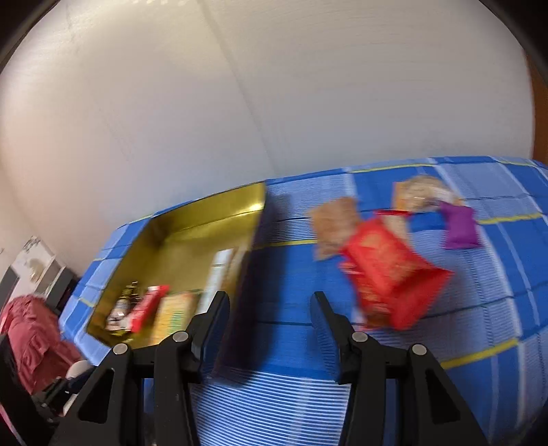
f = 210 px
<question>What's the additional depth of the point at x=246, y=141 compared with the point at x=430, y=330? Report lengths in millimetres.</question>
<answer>About 279 mm.</answer>
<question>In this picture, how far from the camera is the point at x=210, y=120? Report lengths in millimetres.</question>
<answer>Estimated at 382 mm.</answer>
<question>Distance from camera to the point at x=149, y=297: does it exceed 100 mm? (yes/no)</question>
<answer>Yes</answer>
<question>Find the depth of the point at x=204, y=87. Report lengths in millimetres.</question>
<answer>The camera is 328 mm from the point at x=204, y=87.</answer>
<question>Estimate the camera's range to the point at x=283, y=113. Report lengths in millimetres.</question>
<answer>Roughly 350 mm.</answer>
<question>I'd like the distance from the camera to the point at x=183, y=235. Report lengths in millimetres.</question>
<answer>Somewhere near 395 mm.</answer>
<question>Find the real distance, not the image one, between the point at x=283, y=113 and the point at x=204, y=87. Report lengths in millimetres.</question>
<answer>Roughly 171 mm.</answer>
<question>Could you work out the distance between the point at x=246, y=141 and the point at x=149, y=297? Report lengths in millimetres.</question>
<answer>Around 346 mm, point to point.</answer>
